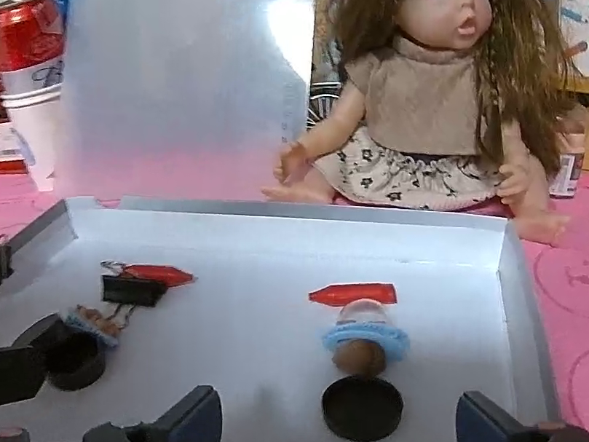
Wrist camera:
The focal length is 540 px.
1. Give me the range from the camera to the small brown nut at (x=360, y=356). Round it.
24 centimeters
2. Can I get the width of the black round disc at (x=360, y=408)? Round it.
3 centimeters
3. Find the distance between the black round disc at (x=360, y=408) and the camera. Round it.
22 centimeters
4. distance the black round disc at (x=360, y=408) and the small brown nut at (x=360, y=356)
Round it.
3 centimeters
